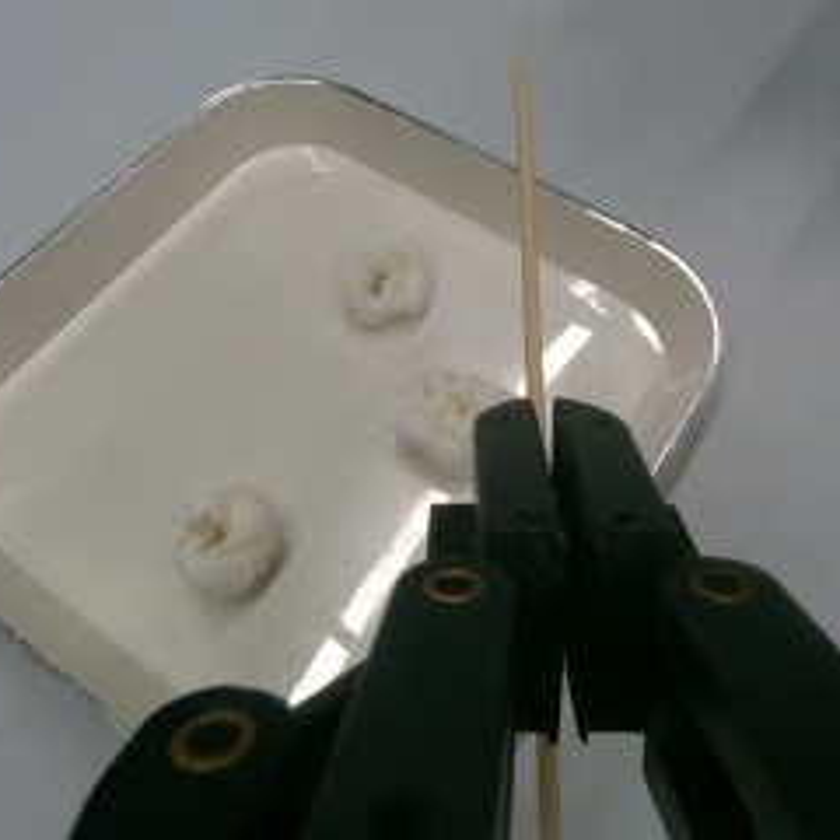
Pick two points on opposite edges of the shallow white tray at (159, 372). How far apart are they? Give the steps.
Physical size ≈ 15.0 cm
Opposite edges: (26, 639), (437, 134)
Size in the image = √((437 − 26)² + (639 − 134)²) = 651 px
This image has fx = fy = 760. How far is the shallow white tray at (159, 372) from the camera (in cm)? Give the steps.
Distance from the camera = focal length × physical size / size in the image = 760 × 15.0 / 651 = 17.5 cm
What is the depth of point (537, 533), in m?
0.076
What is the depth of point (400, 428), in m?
0.169
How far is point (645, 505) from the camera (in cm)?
7.9
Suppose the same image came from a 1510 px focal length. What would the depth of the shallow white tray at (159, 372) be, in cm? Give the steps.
Distance from the camera = focal length × physical size / size in the image = 1510 × 15.0 / 651 = 34.8 cm
